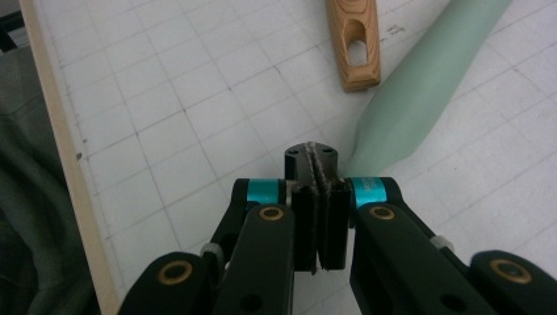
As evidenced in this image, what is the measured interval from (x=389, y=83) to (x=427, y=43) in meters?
0.029

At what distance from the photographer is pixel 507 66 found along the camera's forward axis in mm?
129

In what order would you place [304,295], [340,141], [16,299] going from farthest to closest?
[16,299], [340,141], [304,295]

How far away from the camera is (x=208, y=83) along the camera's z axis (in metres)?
0.136

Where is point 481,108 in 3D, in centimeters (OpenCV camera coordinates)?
(8.7, -2.1, 12.2)

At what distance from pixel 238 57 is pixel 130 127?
61mm

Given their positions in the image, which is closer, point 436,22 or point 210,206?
point 210,206

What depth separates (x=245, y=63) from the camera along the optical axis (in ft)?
0.457

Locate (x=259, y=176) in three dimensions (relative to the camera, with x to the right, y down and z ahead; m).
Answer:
(-0.008, 0.008, 0.116)

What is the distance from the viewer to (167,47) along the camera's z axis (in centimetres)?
14.7

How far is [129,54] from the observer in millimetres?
147

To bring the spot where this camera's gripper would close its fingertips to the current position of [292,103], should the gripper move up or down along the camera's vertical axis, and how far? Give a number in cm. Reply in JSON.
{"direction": "up", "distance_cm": 3.3}

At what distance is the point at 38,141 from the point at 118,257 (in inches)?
7.13

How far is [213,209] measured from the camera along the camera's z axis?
0.112m

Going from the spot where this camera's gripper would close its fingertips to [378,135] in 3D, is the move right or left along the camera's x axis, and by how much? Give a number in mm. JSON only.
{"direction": "right", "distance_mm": 32}

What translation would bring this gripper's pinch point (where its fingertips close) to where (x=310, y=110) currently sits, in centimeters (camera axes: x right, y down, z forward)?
(0.5, -2.9, 1.4)

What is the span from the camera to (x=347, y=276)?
9.9 centimetres

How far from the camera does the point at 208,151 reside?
122 mm

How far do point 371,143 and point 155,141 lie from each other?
92mm

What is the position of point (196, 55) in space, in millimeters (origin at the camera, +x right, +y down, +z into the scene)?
(-41, -51, 143)

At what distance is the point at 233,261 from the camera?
0.179ft

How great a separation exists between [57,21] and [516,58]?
23.9 cm

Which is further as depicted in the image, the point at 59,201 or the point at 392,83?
the point at 59,201

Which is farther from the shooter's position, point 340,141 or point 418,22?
point 418,22

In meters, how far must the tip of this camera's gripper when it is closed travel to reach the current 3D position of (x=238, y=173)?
0.026

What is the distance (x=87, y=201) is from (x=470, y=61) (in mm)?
181

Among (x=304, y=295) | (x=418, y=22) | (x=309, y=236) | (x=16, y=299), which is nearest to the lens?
(x=309, y=236)
